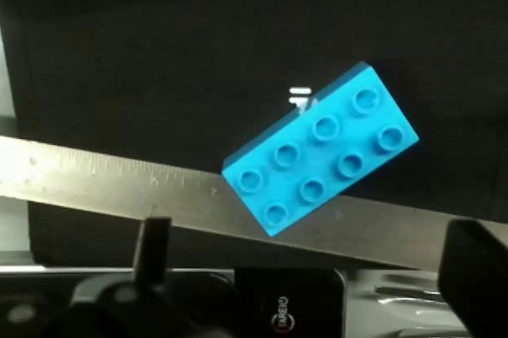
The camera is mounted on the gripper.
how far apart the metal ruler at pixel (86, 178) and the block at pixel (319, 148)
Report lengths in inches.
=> Approximately 4 inches
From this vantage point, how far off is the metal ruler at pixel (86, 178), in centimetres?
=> Approximately 25 centimetres
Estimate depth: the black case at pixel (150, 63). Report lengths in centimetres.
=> Approximately 24 centimetres
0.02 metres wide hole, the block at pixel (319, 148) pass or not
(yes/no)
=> No
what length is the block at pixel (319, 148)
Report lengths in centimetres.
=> Approximately 7 centimetres
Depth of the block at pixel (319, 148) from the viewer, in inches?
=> Approximately 9 inches
